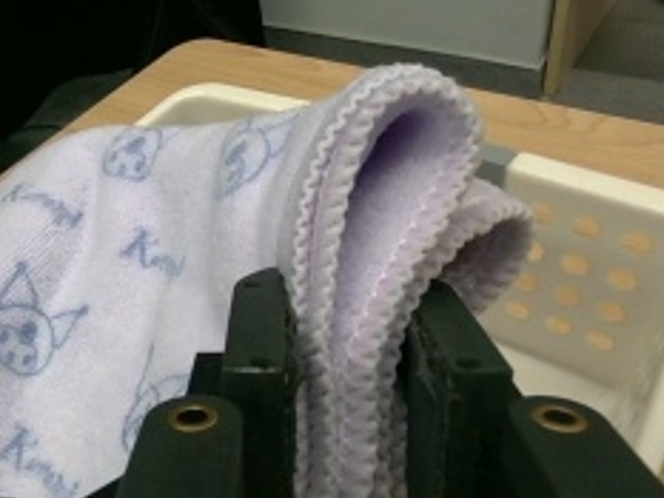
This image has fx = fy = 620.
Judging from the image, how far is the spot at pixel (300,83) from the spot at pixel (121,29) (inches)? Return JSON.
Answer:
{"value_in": 34.7}
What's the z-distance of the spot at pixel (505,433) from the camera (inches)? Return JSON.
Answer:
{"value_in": 2.8}
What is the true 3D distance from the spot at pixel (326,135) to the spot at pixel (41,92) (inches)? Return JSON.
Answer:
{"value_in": 44.6}
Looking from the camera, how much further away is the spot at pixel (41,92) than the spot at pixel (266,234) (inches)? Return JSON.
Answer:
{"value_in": 37.6}
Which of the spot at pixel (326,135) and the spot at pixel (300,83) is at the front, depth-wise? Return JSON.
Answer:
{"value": "spot at pixel (326,135)"}
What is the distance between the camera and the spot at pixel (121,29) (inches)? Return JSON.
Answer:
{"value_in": 45.6}
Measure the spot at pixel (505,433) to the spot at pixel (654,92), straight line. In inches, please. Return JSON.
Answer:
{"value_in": 57.5}
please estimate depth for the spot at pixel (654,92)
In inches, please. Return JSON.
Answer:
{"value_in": 52.7}
